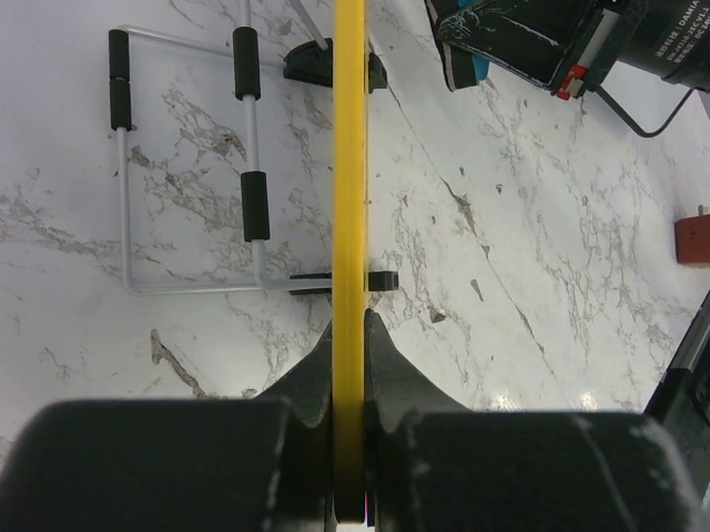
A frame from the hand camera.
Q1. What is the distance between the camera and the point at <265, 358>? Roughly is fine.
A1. Around 0.27 metres.

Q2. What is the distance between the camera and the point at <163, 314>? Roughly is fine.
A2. Around 0.24 metres.

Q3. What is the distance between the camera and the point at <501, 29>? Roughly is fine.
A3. Around 0.26 metres.

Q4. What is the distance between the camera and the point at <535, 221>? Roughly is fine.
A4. Around 0.41 metres.

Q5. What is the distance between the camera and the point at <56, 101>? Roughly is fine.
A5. Around 0.23 metres.

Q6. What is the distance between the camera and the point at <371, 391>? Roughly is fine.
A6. Around 0.08 metres.

